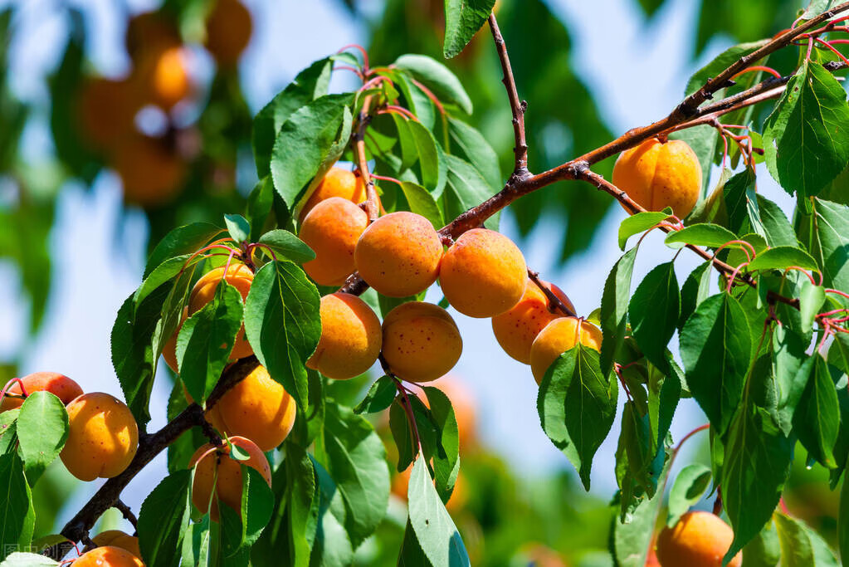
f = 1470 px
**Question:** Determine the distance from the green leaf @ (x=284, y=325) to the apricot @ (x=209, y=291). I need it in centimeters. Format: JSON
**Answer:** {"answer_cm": 7.1}

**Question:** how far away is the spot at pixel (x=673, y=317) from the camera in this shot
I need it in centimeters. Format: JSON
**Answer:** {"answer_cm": 68.2}

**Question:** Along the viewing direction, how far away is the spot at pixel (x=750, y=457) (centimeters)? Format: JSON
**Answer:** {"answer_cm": 66.6}

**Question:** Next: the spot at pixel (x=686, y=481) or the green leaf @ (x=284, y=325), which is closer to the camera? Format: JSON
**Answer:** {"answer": "green leaf @ (x=284, y=325)"}

